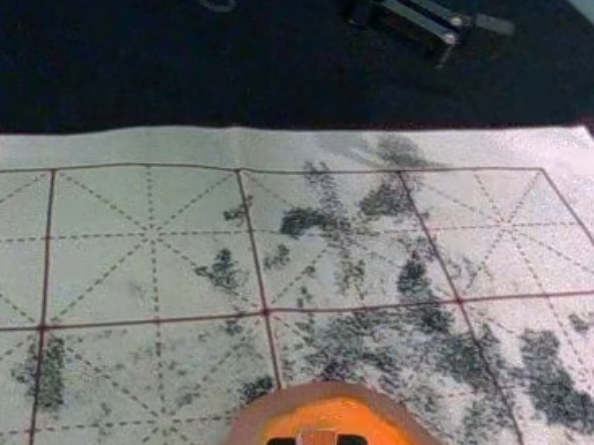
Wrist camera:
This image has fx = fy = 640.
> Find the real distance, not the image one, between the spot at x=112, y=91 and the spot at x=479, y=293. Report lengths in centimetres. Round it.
25 centimetres
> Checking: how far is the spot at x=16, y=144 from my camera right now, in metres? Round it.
0.35 metres
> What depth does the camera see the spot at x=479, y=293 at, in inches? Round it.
13 inches
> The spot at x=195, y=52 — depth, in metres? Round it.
0.44 metres
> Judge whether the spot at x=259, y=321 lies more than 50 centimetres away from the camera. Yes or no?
no
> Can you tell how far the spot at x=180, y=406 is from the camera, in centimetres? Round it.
26 centimetres
